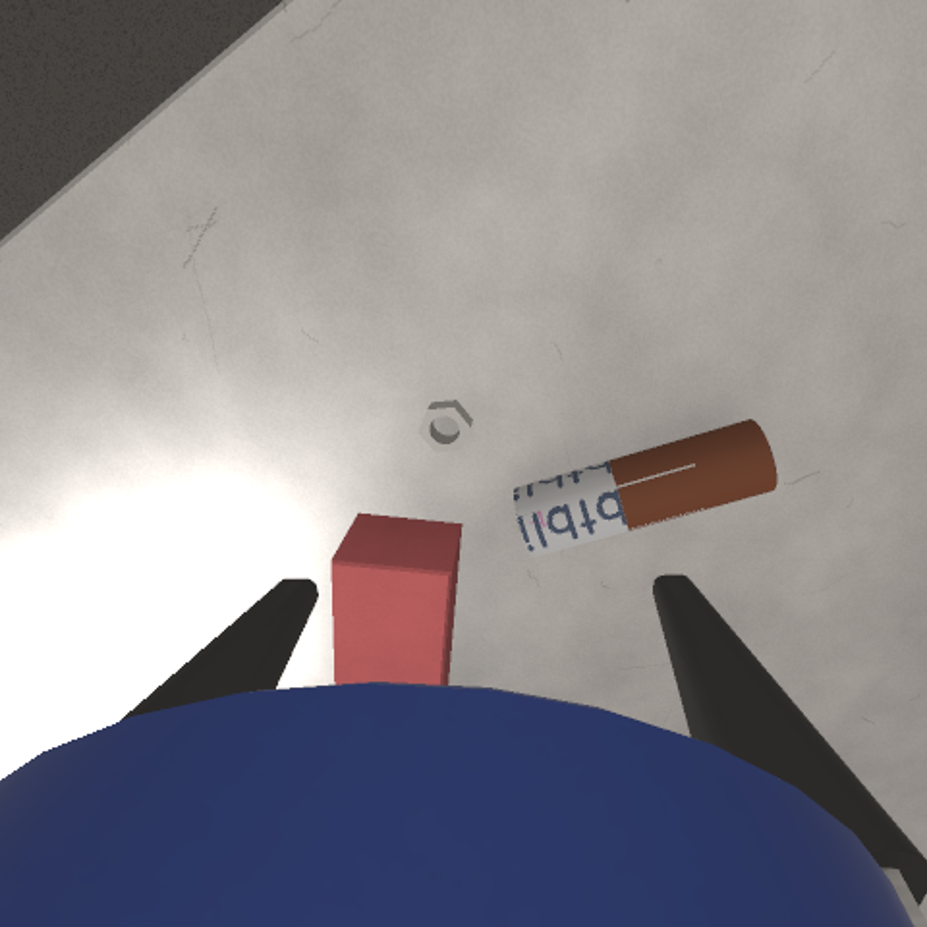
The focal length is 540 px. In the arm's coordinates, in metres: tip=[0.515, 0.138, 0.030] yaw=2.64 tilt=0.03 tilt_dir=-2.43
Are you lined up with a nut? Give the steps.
Nut: pixel (445, 439)
Where the gripper would land: (501, 454)
Offset right in the picture ≈ -0.015 m
Offset up in the picture ≈ 0.007 m
Picture right, in the arm's axes = (cos(yaw), sin(yaw)) = (cos(2.64), sin(2.64)) = (-0.877, 0.481)
Picture up, in the arm's axes = (-sin(yaw), cos(yaw)) = (-0.481, -0.877)
Move = offset right * picture right + offset up * picture up = -0.015 * (-0.877, 0.481) + 0.007 * (-0.481, -0.877) = (0.010, -0.013) m
Target = tip + move = (0.515, 0.138) + (0.010, -0.013) = (0.525, 0.125) m
Distance to move = sqrt(0.010^2 + (-0.013)^2) = 0.016 m
Lined up (within 0.02 m)? 0.016 < 0.02, so yes
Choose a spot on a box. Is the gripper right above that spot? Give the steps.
Box: pixel (394, 599)
Where the gripper would land: (501, 454)
Offset right in the picture ≈ -0.029 m
Offset up in the picture ≈ -0.031 m
Picture right, in the arm's axes = (cos(yaw), sin(yaw)) = (cos(2.64), sin(2.64)) = (-0.877, 0.481)
Picture up, in the arm's axes = (-sin(yaw), cos(yaw)) = (-0.481, -0.877)
Move = offset right * picture right + offset up * picture up = -0.029 * (-0.877, 0.481) + (-0.031) * (-0.481, -0.877) = (0.040, 0.013) m
Target = tip + move = (0.515, 0.138) + (0.040, 0.013) = (0.555, 0.151) m
Distance to move = sqrt(0.040^2 + 0.013^2) = 0.042 m
Lined up (within 0.02 m)? 0.042 >= 0.02, so no
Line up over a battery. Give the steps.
Battery: pixel (646, 487)
Where the gripper would land: (501, 454)
Offset right in the picture ≈ 0.039 m
Offset up in the picture ≈ -0.001 m
Picture right, in the arm's axes = (cos(yaw), sin(yaw)) = (cos(2.64), sin(2.64)) = (-0.877, 0.481)
Picture up, in the arm's axes = (-sin(yaw), cos(yaw)) = (-0.481, -0.877)
Move = offset right * picture right + offset up * picture up = 0.039 * (-0.877, 0.481) + (-0.001) * (-0.481, -0.877) = (-0.034, 0.020) m
Target = tip + move = (0.515, 0.138) + (-0.034, 0.020) = (0.481, 0.158) m
Distance to move = sqrt((-0.034)^2 + 0.020^2) = 0.039 m
Lined up already (within 0.02 m)? 0.039 >= 0.02, so no
